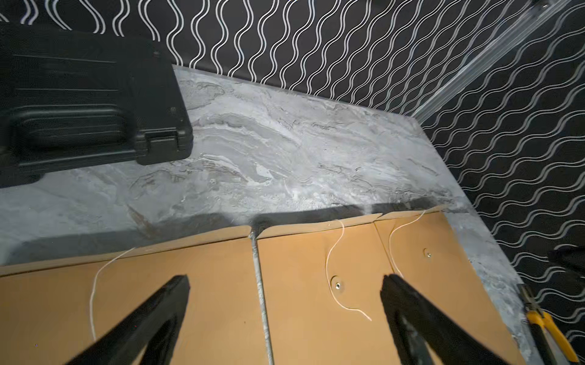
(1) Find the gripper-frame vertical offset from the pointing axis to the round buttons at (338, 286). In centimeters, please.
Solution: The gripper's vertical error to the round buttons at (338, 286), expressed in its own frame, is 19.8 cm down.
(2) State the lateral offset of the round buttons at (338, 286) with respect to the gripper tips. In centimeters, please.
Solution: 7.7 cm to the right to line up with the round buttons at (338, 286).
